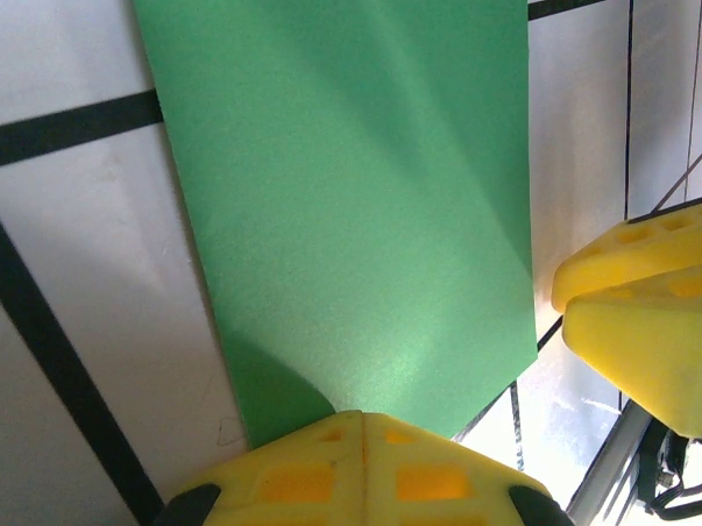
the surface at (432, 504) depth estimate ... 6.0 centimeters
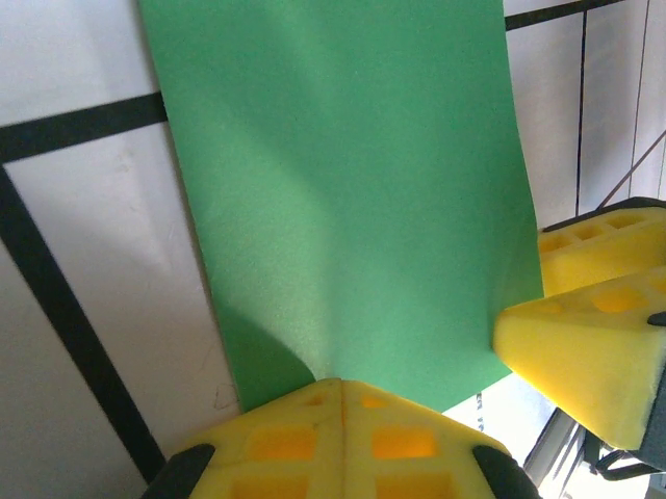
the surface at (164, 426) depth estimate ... 6.8 centimeters
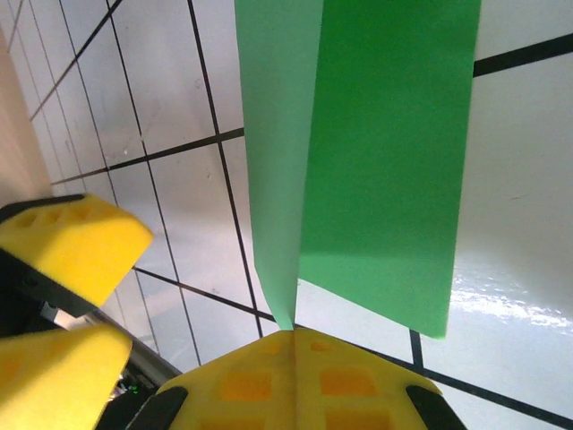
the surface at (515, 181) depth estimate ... 9.2 centimeters
